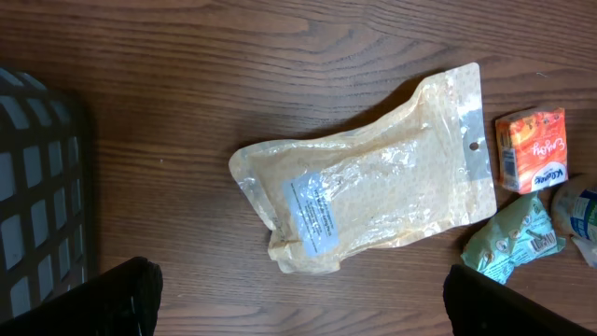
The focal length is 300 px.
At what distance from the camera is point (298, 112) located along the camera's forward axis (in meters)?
0.28

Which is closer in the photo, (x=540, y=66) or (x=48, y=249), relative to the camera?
(x=48, y=249)

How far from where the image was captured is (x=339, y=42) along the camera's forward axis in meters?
0.27

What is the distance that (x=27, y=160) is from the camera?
0.17 metres

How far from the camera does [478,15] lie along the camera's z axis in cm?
27.4

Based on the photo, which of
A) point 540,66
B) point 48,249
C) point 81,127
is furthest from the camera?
point 540,66

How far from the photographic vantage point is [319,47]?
0.27 metres

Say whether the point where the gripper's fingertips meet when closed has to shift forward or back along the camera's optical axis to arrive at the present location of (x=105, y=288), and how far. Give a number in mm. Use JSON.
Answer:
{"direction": "back", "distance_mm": 22}

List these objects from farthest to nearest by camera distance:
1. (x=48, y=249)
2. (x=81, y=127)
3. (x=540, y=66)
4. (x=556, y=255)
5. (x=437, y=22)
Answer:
(x=556, y=255)
(x=540, y=66)
(x=437, y=22)
(x=81, y=127)
(x=48, y=249)

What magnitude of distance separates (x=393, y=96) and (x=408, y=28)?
0.06 metres

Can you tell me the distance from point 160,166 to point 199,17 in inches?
5.22

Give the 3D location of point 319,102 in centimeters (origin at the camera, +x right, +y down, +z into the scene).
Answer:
(1.8, -6.0, 27.6)

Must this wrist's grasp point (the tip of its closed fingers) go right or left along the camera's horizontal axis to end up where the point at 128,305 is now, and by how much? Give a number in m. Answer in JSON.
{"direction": "left", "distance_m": 0.046}

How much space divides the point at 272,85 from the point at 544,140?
25.5cm

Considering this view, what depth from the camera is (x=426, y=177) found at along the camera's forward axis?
0.893ft

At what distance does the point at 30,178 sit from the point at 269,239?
0.19 metres

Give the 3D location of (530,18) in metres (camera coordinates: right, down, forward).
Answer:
(0.216, -0.141, 0.280)

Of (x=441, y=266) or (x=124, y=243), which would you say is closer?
(x=124, y=243)

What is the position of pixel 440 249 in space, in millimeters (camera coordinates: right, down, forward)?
(154, 88, 328)

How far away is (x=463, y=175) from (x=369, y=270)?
0.14 meters

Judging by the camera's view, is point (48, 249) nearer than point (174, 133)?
Yes

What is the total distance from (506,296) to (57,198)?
0.812 feet

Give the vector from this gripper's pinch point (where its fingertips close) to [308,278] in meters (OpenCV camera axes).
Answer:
(0.010, 0.082, 0.223)

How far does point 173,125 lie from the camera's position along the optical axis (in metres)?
0.27

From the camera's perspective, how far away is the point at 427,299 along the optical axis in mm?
342

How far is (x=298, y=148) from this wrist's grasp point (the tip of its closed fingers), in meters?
0.17

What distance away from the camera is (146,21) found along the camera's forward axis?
245 mm
